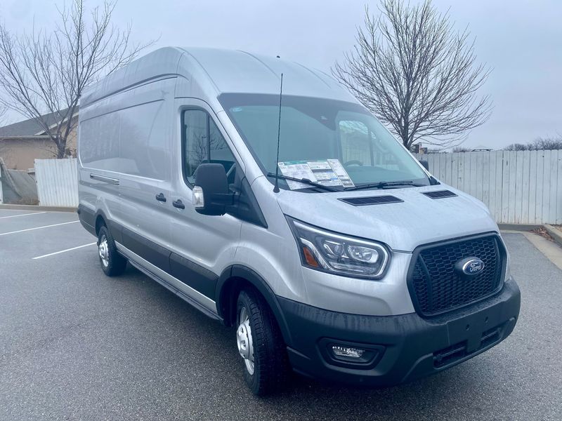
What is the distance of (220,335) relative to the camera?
4543 mm

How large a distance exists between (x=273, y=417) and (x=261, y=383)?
0.77ft

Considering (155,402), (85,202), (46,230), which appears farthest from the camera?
(46,230)

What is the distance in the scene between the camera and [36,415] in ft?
10.6

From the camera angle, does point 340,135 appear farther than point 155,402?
Yes

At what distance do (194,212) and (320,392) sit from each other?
5.85 ft

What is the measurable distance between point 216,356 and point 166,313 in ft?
4.45

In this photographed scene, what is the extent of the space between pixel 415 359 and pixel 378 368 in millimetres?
216

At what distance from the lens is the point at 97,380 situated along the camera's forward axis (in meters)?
3.70

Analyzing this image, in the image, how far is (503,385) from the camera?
3533mm

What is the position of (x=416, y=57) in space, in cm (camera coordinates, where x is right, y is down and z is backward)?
(386, -436, -1316)

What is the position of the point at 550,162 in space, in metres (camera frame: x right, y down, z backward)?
(6.10, -1.09, -10.45)

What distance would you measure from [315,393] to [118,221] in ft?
12.3

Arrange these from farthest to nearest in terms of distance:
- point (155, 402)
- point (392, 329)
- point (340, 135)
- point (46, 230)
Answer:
point (46, 230) > point (340, 135) > point (155, 402) > point (392, 329)

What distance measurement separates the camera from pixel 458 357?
2900 mm

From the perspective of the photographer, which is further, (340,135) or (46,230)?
(46,230)

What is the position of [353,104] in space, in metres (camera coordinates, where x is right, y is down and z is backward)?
(0.71, -1.03, -4.48)

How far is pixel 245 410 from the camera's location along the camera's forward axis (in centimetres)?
324

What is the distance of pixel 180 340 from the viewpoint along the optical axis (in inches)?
175

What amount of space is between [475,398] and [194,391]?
208cm

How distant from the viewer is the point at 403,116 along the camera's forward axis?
44.3 feet

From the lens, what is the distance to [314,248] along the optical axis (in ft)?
9.08
